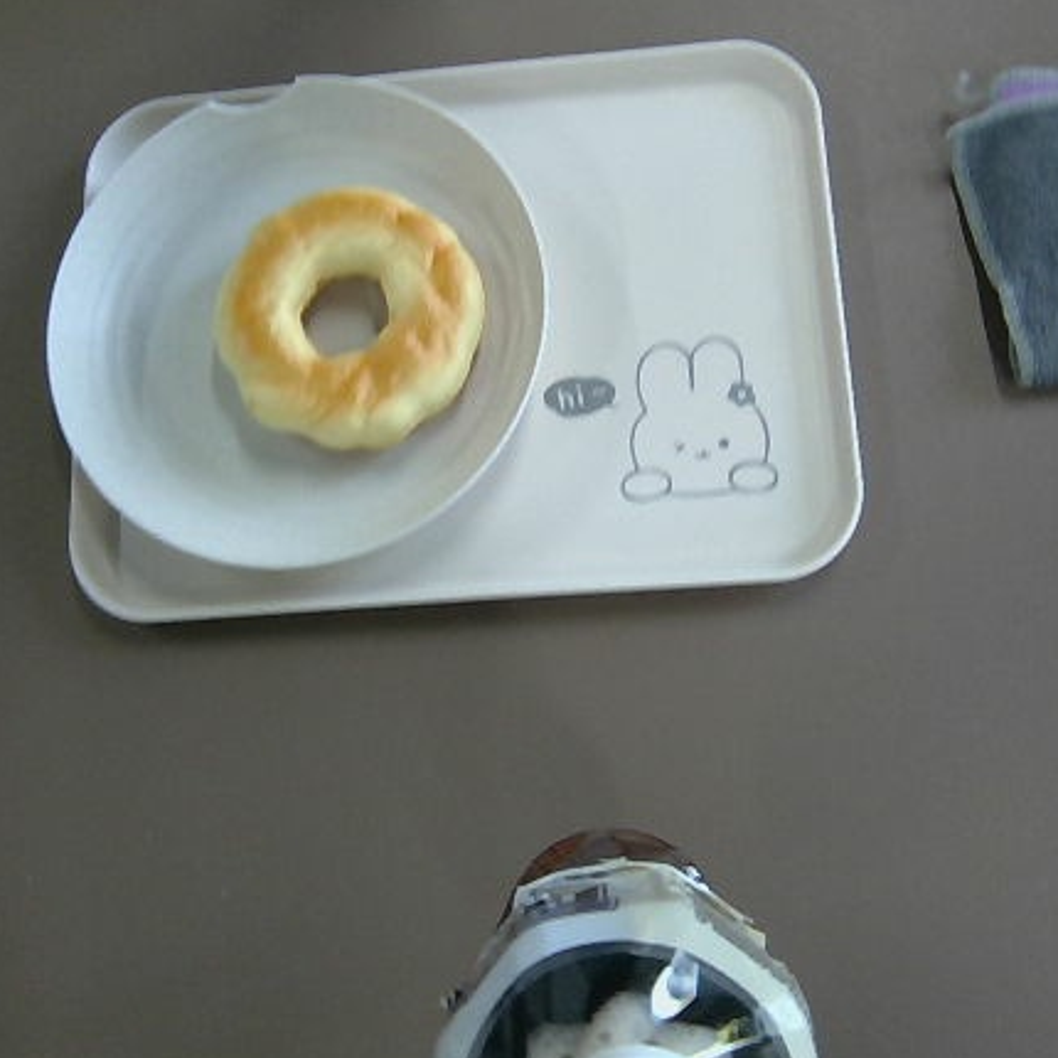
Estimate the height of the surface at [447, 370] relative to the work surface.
Its height is 27 millimeters.
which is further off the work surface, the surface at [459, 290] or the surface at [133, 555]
It's the surface at [459, 290].
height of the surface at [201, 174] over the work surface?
Its height is 15 millimeters.
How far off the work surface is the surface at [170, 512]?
Its height is 20 millimeters.
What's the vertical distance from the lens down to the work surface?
The camera is at 431 millimeters.
